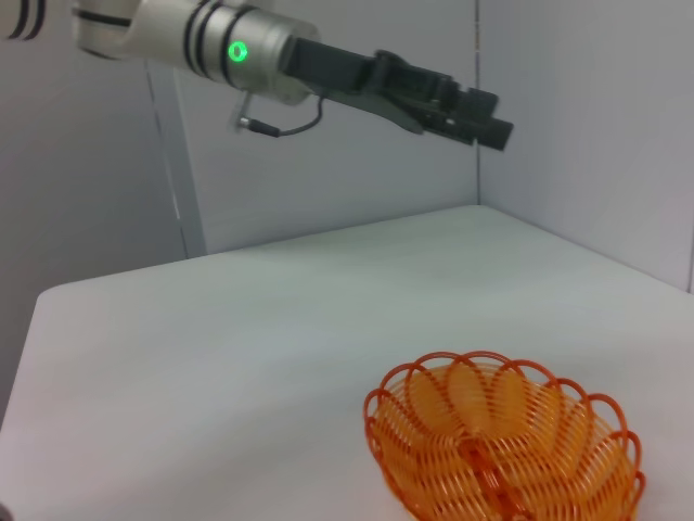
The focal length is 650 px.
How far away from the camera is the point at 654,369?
489 mm

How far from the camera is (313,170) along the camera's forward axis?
86.5 centimetres

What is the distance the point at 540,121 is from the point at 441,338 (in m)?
0.341

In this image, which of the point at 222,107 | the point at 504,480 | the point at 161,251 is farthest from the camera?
the point at 161,251

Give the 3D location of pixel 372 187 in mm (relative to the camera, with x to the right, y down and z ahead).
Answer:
(26, -102, 898)

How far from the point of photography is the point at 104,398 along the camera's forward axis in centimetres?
53.0

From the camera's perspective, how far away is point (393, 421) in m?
0.404

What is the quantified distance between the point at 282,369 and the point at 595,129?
408mm

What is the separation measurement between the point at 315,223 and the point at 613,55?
16.46 inches

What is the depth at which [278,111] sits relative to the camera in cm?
82.6

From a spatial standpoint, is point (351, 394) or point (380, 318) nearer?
point (351, 394)

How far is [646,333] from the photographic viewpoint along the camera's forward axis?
54.2 centimetres

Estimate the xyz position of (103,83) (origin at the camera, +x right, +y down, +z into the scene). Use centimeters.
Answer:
(-37.8, -27.0, 100.1)

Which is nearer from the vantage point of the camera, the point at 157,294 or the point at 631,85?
the point at 631,85

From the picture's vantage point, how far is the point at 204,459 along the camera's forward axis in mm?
440

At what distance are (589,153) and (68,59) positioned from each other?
0.746 metres

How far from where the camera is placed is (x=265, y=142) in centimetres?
83.2

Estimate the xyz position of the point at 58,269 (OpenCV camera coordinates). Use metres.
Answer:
(-0.477, 0.013, 1.069)

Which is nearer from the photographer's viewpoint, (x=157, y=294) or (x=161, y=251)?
(x=157, y=294)

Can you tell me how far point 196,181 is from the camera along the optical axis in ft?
2.694

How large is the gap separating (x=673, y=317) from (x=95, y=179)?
0.849 meters

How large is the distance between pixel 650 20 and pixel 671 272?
23.0 cm

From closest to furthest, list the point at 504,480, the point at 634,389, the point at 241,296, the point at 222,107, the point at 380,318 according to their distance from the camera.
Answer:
1. the point at 504,480
2. the point at 634,389
3. the point at 380,318
4. the point at 241,296
5. the point at 222,107
